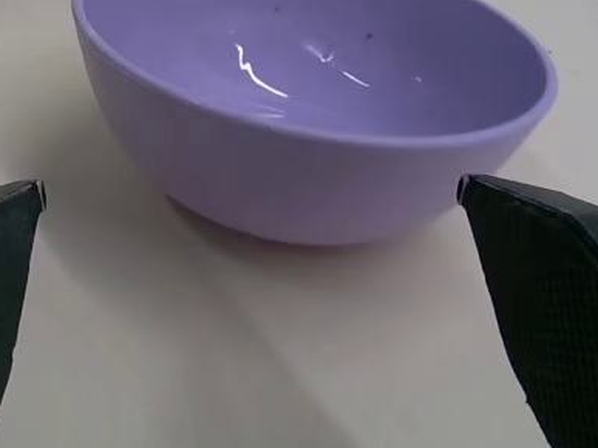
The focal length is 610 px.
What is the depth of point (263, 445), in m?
0.128
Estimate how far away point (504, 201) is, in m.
0.088
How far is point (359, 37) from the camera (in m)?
0.229
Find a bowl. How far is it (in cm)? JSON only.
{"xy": [305, 91], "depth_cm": 22.9}
